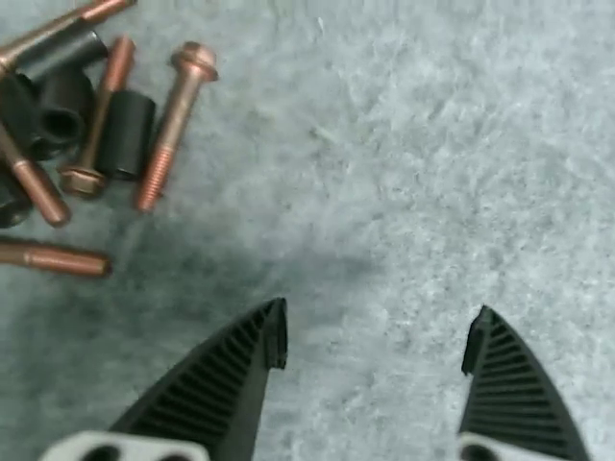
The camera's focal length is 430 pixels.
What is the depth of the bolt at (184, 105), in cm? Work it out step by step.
Real size ≈ 6.4 cm
Edges: (165, 183), (200, 43)
Size in the image = sqrt((200 - 165)^2 + (183 - 43)^2) = 144 px
Depth = focal length * real size / size in the image = 430 * 6.4 / 144 = 19.1 cm
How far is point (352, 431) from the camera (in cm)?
16.4
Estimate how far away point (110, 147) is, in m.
0.175
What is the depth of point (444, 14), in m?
0.198
